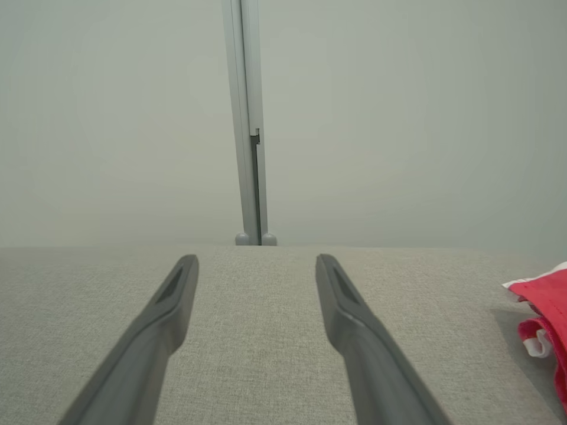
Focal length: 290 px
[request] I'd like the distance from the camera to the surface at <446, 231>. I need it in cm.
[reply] 72.0 cm.
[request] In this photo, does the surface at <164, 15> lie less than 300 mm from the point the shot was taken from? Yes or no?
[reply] no
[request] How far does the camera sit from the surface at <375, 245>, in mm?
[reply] The depth is 742 mm.
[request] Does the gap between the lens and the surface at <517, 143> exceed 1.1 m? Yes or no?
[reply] no
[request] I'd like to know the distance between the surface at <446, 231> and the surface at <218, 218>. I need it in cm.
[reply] Close to 54.9 cm.
